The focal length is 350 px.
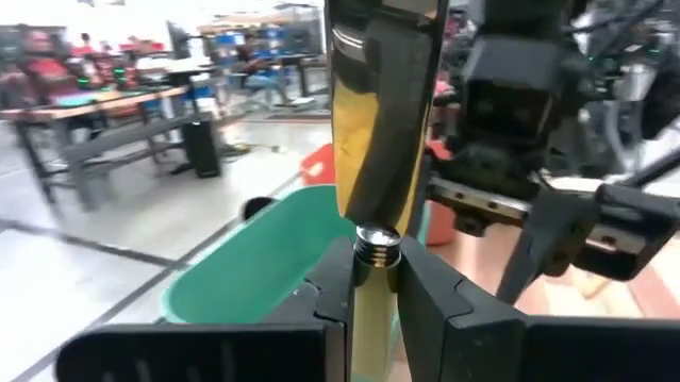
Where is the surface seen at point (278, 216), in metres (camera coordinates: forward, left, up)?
(0.435, 0.078, -0.032)

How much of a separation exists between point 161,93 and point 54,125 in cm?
97.3

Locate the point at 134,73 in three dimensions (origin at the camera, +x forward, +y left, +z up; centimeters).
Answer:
(364.4, 218.0, 124.1)

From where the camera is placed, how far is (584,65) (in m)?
0.18

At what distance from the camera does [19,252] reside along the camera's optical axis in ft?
7.87

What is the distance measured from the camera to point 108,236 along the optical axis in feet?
8.26

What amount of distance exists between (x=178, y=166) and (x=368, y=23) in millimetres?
4139

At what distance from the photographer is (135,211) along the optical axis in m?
2.90

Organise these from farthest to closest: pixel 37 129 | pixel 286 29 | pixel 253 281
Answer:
pixel 286 29
pixel 37 129
pixel 253 281

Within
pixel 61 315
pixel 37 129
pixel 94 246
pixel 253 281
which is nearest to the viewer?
pixel 253 281

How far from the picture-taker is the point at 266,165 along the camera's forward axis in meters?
3.74

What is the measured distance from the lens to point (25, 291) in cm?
199.3

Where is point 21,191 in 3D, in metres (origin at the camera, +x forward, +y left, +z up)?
(3.434, 3.190, -0.002)

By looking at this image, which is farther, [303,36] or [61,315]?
[303,36]

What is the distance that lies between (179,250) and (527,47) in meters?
2.42

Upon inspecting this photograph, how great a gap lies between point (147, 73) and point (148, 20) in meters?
0.70

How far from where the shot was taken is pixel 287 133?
4.74 metres

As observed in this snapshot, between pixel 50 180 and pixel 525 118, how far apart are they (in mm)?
4235

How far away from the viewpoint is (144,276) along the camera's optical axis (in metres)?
2.03

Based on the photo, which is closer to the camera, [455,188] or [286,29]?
[455,188]

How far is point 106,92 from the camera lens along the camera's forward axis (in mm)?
3402

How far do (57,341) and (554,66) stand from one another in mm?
2177

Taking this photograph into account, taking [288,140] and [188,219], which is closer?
[188,219]
